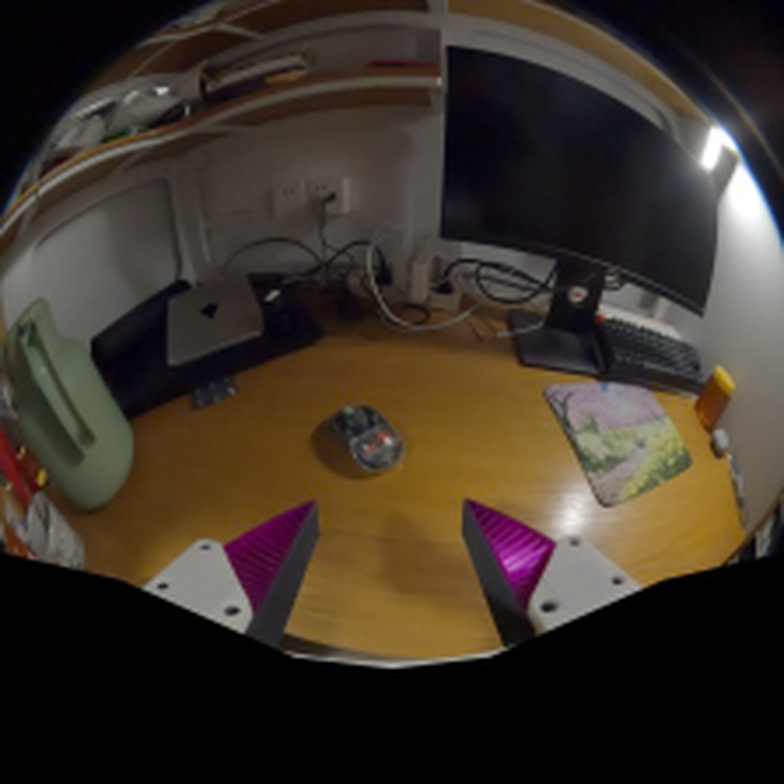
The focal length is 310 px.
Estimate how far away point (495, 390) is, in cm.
42.4
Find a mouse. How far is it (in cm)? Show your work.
Position in the image: (369, 435)
Endpoints: (351, 451), (383, 419)
Size in the image = √((383 - 351)² + (451 - 419)²) = 45 px
Physical size ≈ 5.0 cm
Distance from the camera = focal length · physical size / size in the image = 310 · 5.0 / 45 = 34.4 cm
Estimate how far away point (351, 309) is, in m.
0.57
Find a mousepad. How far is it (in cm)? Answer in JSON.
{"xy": [621, 435], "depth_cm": 35.4}
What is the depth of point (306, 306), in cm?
59.5
